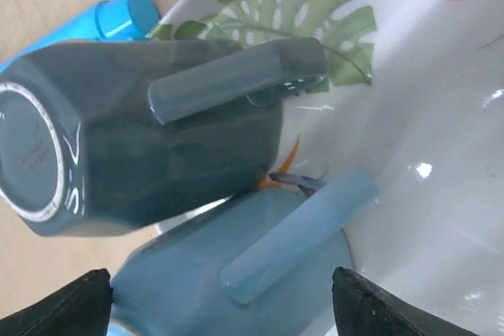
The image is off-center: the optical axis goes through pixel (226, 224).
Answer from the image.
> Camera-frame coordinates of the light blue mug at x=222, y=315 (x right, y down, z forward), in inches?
(0.0, 1.2, 5.7)
